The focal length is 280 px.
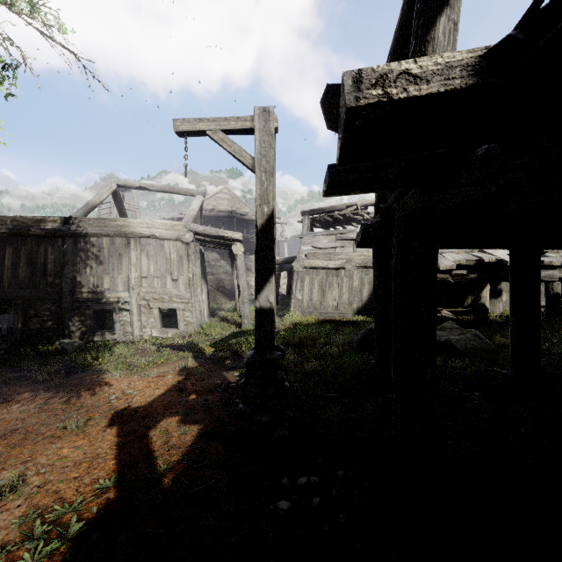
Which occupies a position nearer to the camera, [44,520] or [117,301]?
[44,520]

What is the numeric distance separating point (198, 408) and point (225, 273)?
24.4m

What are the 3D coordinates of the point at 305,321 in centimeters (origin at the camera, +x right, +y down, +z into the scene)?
(112, 190, 1308)

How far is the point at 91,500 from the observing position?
3088 millimetres

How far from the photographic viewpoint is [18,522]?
274 centimetres

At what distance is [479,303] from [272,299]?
981 centimetres

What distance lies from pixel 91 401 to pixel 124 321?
20.6ft

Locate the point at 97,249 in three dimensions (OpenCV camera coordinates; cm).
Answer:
(-747, -127, 1146)

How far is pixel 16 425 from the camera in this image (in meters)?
4.96

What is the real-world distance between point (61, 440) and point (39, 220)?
1028cm

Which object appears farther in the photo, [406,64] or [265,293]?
[265,293]

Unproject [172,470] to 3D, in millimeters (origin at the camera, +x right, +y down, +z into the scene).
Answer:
(-1352, 2360, 3504)

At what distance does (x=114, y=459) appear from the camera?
3814mm

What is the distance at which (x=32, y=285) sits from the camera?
10922 millimetres

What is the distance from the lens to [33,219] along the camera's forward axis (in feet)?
36.2

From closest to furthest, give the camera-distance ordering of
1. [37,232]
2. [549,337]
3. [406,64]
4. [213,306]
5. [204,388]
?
[406,64] < [204,388] < [549,337] < [37,232] < [213,306]

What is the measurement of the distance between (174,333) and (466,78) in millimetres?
12285

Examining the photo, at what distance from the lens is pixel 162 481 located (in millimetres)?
3283

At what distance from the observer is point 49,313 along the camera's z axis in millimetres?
10961

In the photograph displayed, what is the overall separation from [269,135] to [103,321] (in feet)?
44.1

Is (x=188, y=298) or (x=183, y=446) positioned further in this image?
(x=188, y=298)

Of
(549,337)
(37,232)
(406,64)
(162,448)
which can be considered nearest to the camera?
(406,64)

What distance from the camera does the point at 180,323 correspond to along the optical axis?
12.0 metres
